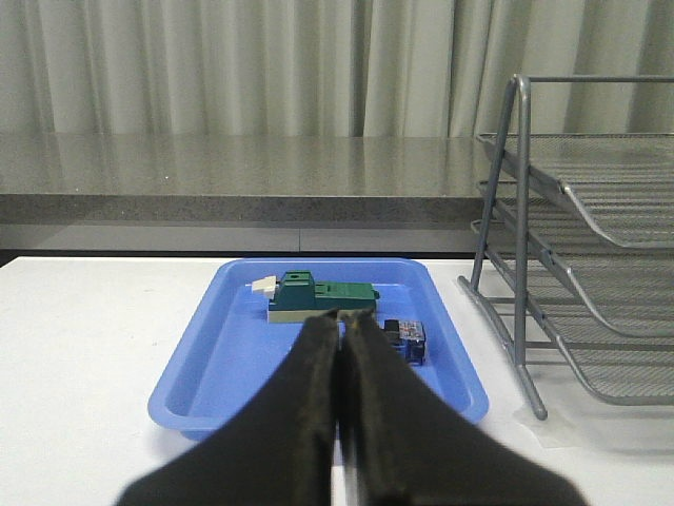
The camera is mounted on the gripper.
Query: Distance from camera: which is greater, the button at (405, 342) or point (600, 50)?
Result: point (600, 50)
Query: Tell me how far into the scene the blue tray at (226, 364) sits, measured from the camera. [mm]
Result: 488
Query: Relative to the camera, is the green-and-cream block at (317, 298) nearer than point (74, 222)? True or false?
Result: True
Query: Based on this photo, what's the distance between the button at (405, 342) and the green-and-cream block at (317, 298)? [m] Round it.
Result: 0.12
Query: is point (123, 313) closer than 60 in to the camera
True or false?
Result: True
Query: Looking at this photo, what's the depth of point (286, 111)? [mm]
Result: 1262
